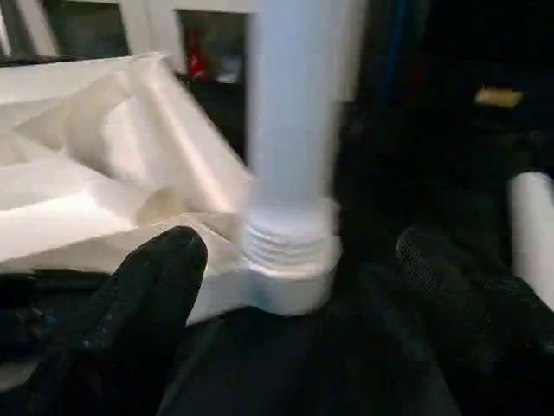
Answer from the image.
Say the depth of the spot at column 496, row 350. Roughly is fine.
8 centimeters.

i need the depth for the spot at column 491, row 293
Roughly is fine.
8 centimeters.

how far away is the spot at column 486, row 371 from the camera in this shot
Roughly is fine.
8 centimeters.

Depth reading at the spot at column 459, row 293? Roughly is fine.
9 centimeters.

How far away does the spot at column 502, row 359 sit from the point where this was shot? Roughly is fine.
7 centimeters.

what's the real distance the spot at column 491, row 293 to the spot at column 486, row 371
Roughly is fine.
2 centimeters.

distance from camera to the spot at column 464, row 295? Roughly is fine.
9 centimeters.

